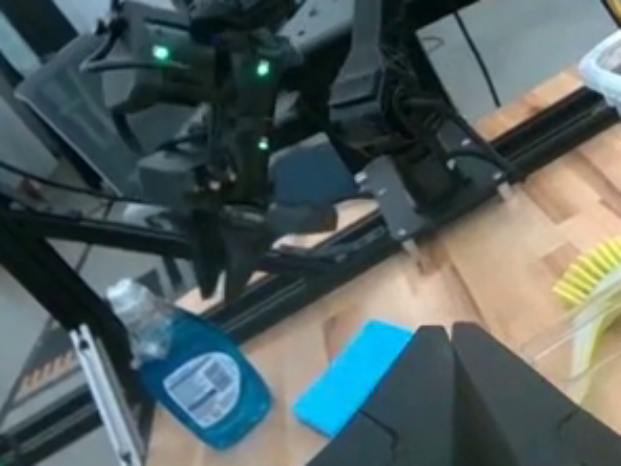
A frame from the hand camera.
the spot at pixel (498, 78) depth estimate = 312.0 cm.
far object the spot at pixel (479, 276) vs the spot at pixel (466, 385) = The spot at pixel (479, 276).
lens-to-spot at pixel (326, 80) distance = 104.0 cm.
